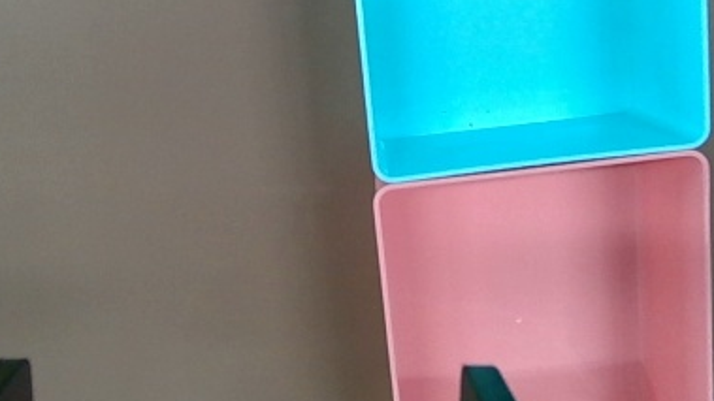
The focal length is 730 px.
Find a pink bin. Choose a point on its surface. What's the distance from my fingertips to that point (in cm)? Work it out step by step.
Where the fingertips would meet: at (252, 381), depth ≈ 16.4 cm
Pink bin: at (552, 273), depth ≈ 63.6 cm
Ahead = object depth - fingertip depth = 63.6 - 16.4 = 47.2 cm
Right of the fingertips ≈ 23.2 cm
Down from the fingertips ≈ 7.9 cm
Distance = √(ahead² + right² + down²) = √(47.2² + 23.2² + 7.9²) = 53.2 cm
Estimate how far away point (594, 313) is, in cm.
64.2
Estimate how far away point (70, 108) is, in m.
0.616
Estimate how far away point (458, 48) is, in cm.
60.7
